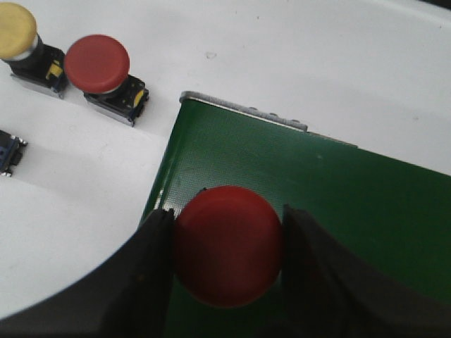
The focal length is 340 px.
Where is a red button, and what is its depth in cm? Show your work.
Pixel: (227, 246)
Opposite edges: (227, 185), (227, 307)
Apparent span = 307 - 185 = 122 px
Actual span: about 4.0 cm
Distance from the camera = focal length * actual span / apparent span = 340 * 4.0 / 122 = 11.1 cm
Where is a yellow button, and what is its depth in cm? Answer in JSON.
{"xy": [15, 29], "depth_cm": 20.7}
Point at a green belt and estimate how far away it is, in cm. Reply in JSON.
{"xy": [338, 204], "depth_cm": 20.3}
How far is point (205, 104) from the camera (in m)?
0.211
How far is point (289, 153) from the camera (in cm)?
20.8
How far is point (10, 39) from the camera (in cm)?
20.6
